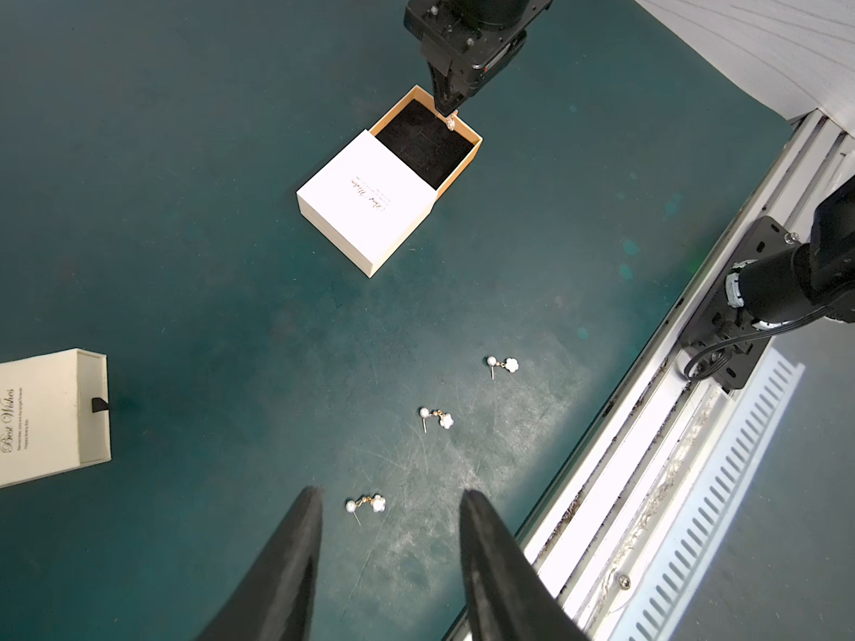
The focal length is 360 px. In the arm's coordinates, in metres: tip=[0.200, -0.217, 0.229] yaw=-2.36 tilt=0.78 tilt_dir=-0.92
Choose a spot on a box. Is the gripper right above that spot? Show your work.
Box: pixel (28, 426)
Spot straight below the gripper: (358, 453)
Gap right in the picture ~ -0.227 m
Gap up in the picture ~ 0.020 m
Picture right, in the arm's axes = (cos(yaw), sin(yaw)) = (cos(-2.36), sin(-2.36)) = (-0.710, -0.704)
Picture up, in the arm's axes = (-sin(yaw), cos(yaw)) = (0.704, -0.710)
Move = gap right * picture right + gap up * picture up = -0.227 * (-0.710, -0.704) + 0.020 * (0.704, -0.710) = (0.175, 0.146) m
Goal = tip + move = (0.200, -0.217) + (0.175, 0.146) = (0.375, -0.071) m
Distance to move = sqrt(0.175**2 + 0.146**2) = 0.228 m
Lined up (within 0.02 m)? 0.228 >= 0.02, so no
